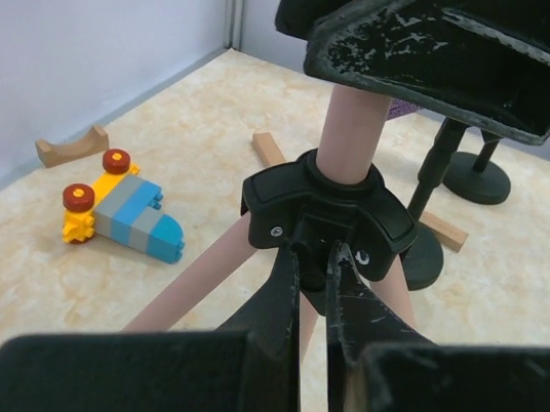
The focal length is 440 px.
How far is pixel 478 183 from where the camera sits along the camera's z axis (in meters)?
0.613

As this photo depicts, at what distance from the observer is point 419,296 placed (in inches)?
18.39

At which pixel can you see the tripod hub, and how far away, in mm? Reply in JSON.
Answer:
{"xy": [363, 207], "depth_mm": 147}

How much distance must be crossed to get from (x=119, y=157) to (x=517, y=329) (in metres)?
0.459

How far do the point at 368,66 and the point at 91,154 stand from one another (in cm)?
52.6

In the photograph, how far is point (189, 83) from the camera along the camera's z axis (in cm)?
74.3

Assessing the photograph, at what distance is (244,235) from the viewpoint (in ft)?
0.546

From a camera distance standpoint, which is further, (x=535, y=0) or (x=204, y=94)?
(x=204, y=94)

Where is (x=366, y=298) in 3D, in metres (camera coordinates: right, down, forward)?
(0.020, 0.020, 0.095)

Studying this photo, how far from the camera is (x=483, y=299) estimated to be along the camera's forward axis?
1.555 feet

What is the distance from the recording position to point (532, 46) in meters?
0.112

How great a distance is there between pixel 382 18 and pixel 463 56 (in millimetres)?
28

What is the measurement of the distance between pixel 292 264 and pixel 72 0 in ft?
1.803

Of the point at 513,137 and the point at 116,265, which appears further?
the point at 116,265

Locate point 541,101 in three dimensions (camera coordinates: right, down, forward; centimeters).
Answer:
(7.9, -3.1, 12.3)

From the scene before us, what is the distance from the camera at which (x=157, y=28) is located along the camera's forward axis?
69.7cm

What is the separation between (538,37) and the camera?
0.378 feet

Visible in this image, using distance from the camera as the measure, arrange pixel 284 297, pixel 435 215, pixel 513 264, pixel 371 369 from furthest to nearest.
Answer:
pixel 435 215, pixel 513 264, pixel 284 297, pixel 371 369
